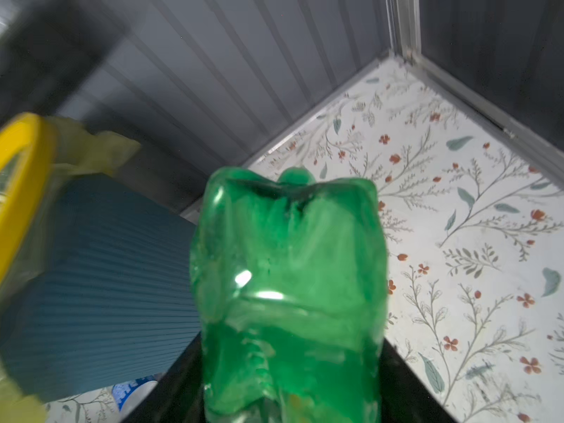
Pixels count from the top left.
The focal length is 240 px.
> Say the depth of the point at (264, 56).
Looks like 15.8 in.
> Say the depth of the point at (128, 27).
Looks like 12.7 in.
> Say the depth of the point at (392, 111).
Looks like 15.1 in.
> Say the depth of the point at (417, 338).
Looks like 10.4 in.
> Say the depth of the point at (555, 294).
Looks like 8.7 in.
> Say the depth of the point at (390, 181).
Looks like 13.5 in.
